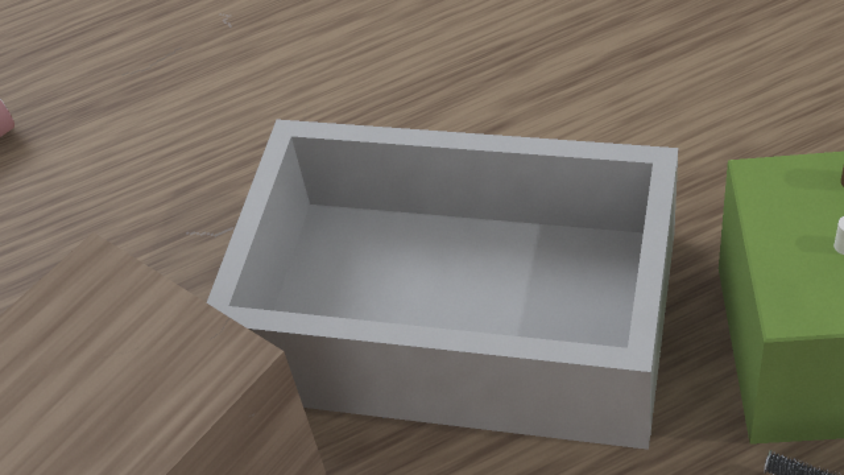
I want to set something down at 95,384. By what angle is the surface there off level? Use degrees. 0°.
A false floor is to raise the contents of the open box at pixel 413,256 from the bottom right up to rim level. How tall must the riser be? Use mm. 24 millimetres.
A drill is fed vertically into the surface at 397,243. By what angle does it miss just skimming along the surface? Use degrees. 90°.
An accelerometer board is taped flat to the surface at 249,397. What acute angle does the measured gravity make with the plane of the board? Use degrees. 1°.
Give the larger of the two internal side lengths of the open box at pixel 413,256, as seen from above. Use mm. 82 millimetres.
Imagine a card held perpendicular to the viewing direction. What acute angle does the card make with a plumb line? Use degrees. 50°.
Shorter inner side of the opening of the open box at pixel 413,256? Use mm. 48 millimetres.
